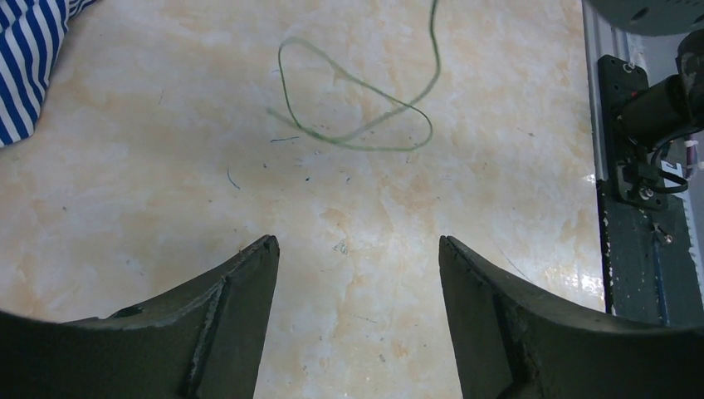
### Is it a move to the right to line the TCP up with the striped cloth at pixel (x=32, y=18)?
no

### Give the along-axis distance from the fingertip plane to the striped cloth. (in millimetres)
159 mm

